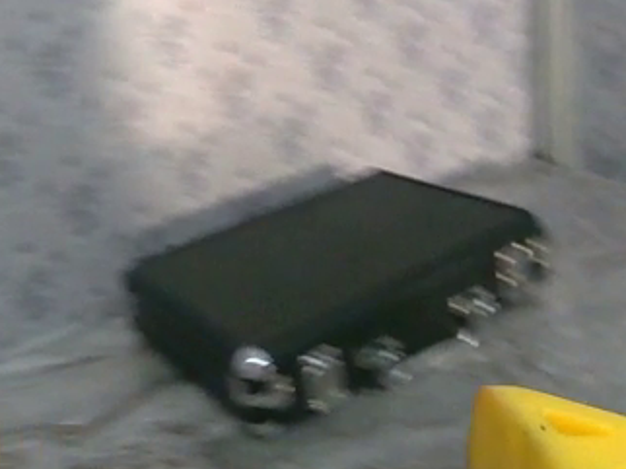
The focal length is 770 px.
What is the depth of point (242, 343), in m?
0.498
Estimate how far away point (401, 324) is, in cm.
53.8
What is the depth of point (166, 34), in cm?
70.3
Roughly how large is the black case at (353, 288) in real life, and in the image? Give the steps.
Physical span ≈ 31.1 cm
Opposite edges: (167, 359), (537, 219)
Span in the image = √((537 - 167)² + (359 - 219)²) = 396 px
